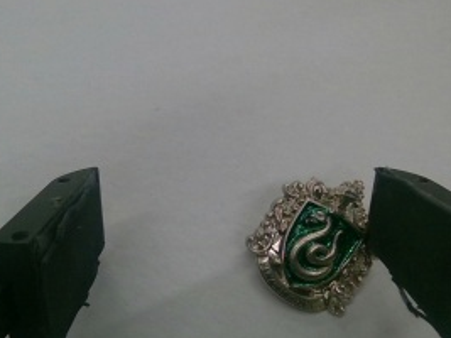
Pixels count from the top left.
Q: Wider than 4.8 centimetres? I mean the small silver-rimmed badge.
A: No.
